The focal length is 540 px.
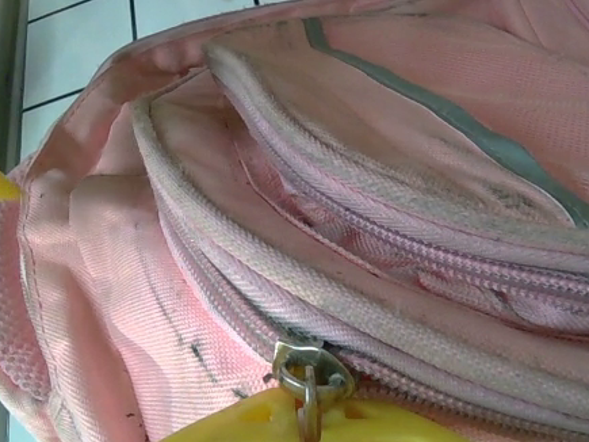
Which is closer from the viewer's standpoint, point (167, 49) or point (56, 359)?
point (56, 359)

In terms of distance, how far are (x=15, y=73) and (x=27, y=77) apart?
0.015 m

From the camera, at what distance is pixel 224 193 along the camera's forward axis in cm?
11.2

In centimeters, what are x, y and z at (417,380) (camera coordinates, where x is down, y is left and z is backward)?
(2.7, -2.1, -8.9)

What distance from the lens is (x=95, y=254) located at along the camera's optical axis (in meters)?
0.149

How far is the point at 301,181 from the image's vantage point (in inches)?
4.44

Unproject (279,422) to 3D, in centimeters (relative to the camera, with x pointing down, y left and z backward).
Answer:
(2.9, 0.2, -7.7)

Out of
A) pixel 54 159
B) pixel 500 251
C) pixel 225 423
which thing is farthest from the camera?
pixel 54 159

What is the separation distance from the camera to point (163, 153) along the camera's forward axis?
0.123m

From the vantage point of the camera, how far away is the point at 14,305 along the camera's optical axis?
16.9 cm

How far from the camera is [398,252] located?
105 mm

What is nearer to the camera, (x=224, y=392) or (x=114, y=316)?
(x=224, y=392)

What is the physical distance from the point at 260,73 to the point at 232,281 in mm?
57

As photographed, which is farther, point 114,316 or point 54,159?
point 54,159

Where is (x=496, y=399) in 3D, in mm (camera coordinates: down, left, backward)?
(30, -34, -89)

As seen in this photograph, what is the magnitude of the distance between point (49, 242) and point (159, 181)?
6.6 cm

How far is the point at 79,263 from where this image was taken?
6.15 inches

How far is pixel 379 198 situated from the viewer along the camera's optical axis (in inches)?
4.03

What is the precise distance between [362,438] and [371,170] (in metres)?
0.051

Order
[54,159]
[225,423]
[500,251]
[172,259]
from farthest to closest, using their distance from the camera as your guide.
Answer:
[54,159] > [172,259] > [500,251] > [225,423]

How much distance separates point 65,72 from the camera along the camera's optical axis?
0.421m

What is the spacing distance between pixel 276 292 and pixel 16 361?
11.3 cm

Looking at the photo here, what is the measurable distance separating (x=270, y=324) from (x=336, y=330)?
0.012m
